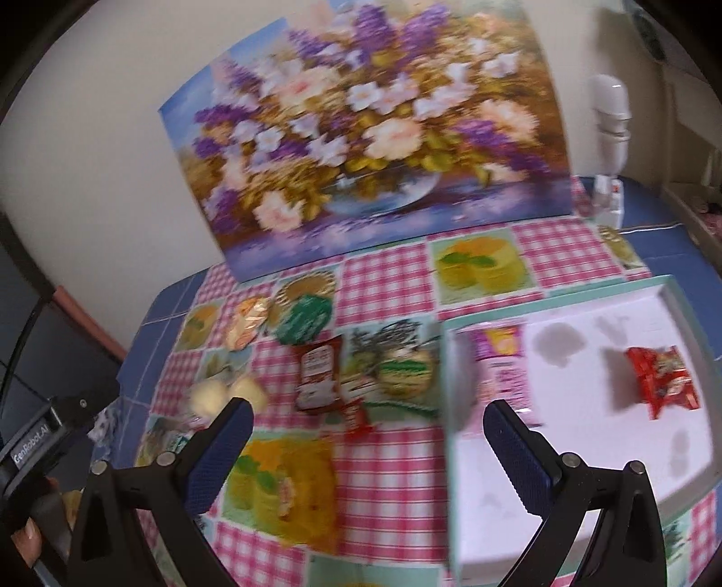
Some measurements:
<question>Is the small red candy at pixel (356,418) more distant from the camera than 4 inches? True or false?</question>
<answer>True.</answer>
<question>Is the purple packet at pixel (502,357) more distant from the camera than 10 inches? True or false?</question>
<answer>False.</answer>
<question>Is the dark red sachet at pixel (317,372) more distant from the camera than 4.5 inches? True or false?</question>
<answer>True.</answer>
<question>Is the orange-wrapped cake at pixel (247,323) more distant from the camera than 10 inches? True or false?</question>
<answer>True.</answer>
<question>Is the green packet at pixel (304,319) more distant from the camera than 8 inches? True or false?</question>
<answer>True.</answer>
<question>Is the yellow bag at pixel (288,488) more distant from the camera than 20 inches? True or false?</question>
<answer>False.</answer>
